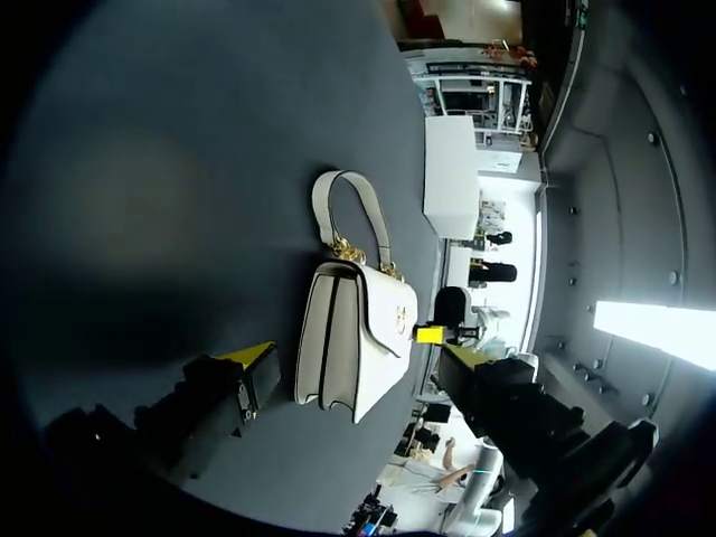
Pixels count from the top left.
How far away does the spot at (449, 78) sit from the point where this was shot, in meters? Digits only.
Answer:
2.20
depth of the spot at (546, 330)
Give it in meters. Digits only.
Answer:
3.81
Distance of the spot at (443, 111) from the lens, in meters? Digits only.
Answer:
2.92
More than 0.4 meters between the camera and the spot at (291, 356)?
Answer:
no
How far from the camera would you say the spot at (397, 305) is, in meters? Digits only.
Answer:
0.25
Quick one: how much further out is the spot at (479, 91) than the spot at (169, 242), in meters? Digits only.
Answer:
2.17
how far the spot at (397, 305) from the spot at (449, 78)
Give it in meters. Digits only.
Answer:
3.38
